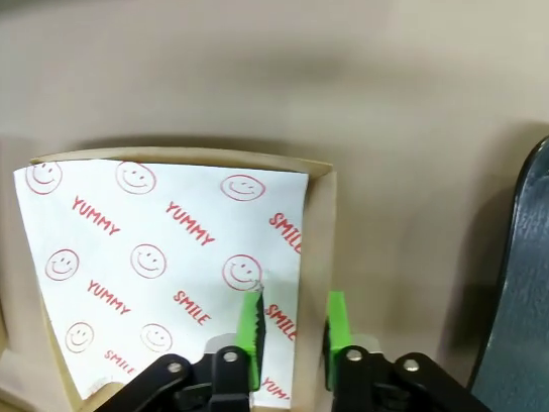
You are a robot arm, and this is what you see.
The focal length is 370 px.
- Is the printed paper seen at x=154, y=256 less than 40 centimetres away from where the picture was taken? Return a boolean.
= true
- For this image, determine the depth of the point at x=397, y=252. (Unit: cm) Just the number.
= 15.8
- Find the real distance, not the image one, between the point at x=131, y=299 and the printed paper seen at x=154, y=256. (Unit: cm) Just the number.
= 2.9
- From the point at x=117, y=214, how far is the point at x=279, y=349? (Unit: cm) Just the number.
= 10.0
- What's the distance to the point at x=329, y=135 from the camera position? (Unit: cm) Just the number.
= 15.3
